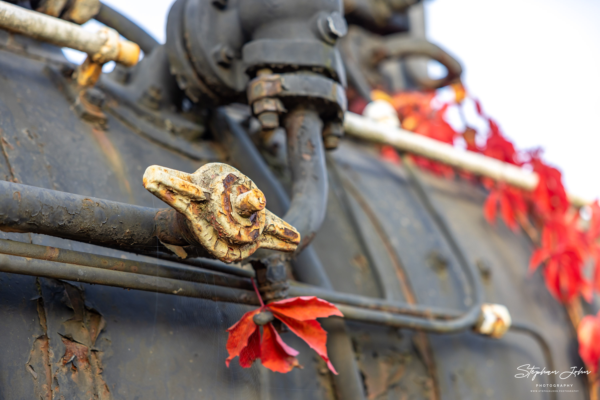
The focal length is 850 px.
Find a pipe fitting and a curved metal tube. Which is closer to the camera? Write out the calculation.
Pipe fitting: at (221, 210), depth: about 79.5 cm
Curved metal tube: at (306, 173), depth: about 99.7 cm
Depths: 79.5 < 99.7
Closer: pipe fitting
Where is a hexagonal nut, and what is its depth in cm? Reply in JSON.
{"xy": [493, 320], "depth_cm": 116.9}
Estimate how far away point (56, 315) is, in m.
0.858
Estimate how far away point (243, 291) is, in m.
0.923
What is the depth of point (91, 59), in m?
1.014
